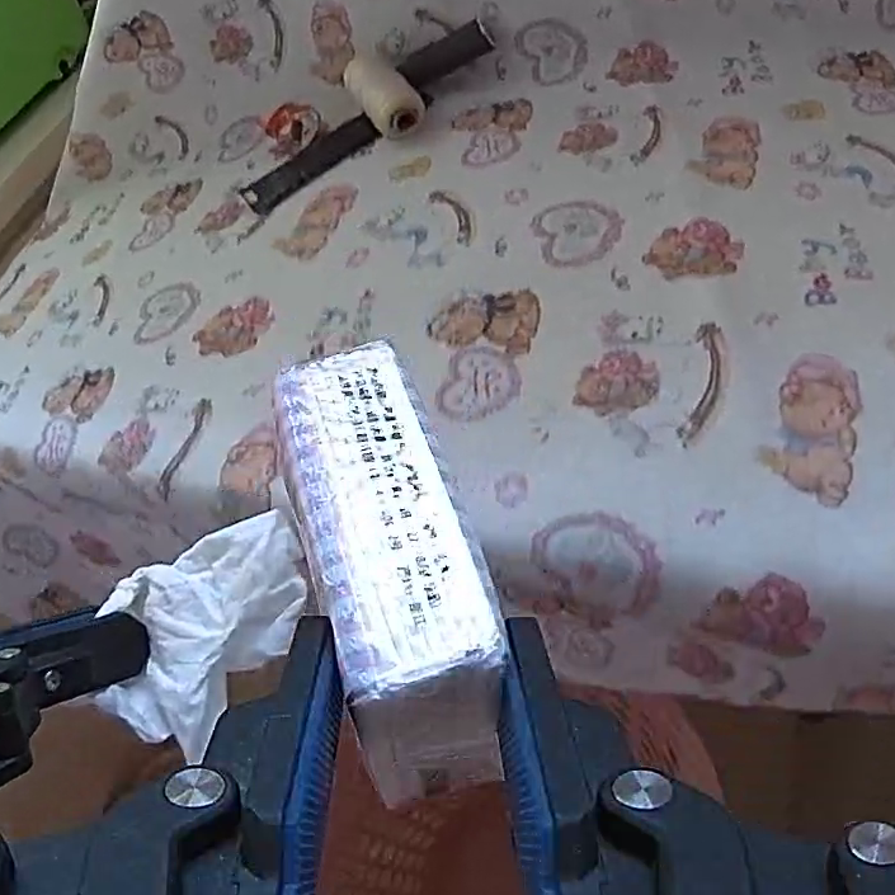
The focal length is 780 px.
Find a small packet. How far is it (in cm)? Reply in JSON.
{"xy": [400, 576], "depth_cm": 11.5}
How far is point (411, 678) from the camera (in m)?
0.104
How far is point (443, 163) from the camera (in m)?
0.311
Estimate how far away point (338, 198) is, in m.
0.318
